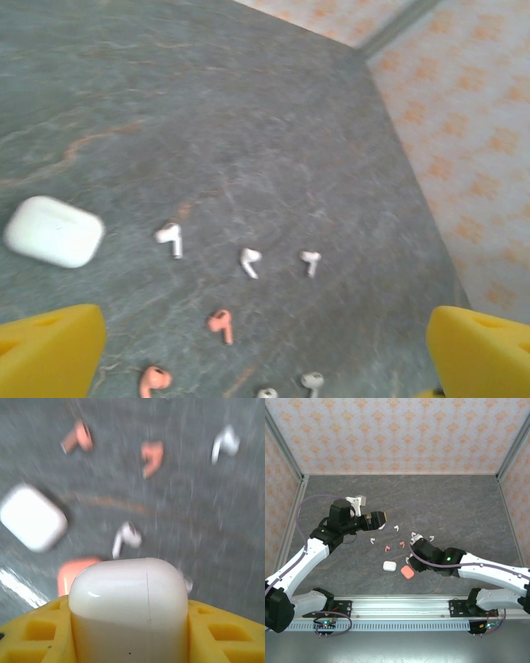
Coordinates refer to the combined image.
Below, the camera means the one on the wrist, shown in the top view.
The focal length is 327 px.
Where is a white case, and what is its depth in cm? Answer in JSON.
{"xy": [54, 231], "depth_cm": 23.7}
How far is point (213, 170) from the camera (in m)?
0.373
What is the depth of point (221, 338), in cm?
30.7
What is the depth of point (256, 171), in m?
0.414
